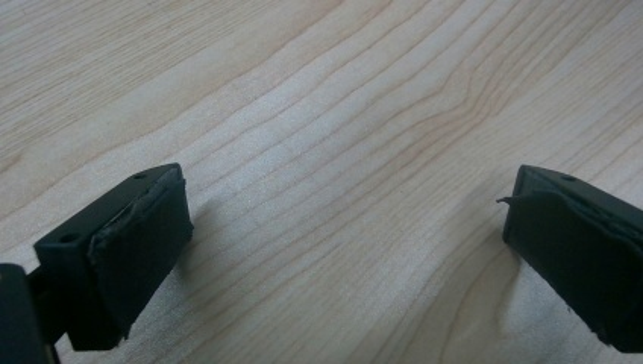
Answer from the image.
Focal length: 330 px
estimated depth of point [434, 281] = 9cm
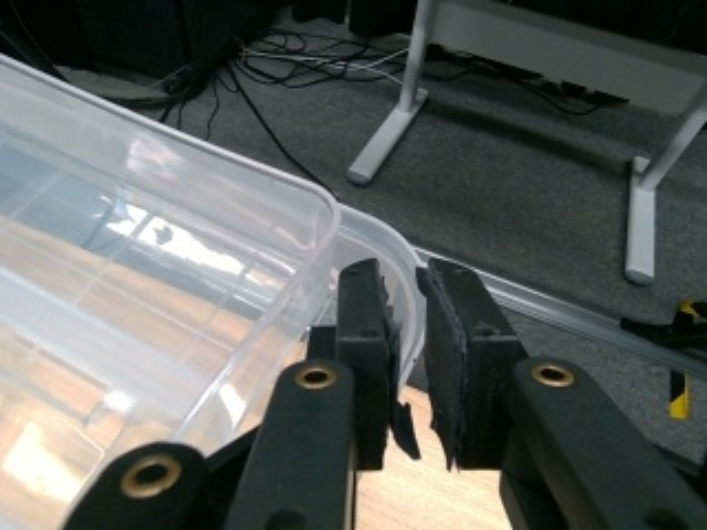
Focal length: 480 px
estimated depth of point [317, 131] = 148cm
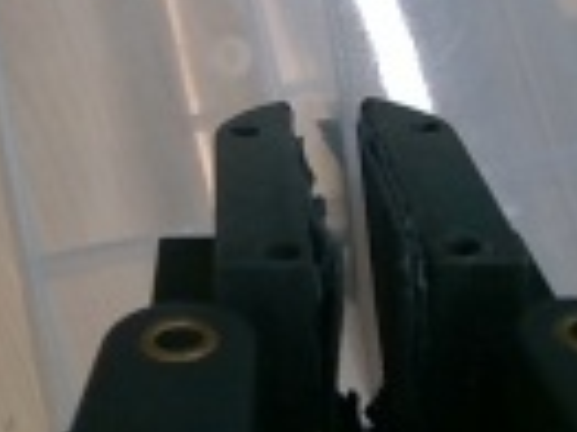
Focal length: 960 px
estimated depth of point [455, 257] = 8cm
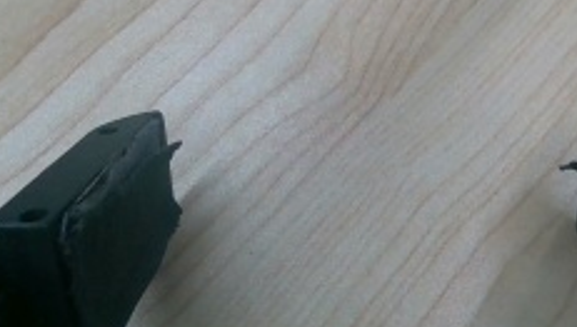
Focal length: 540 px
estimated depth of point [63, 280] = 7cm
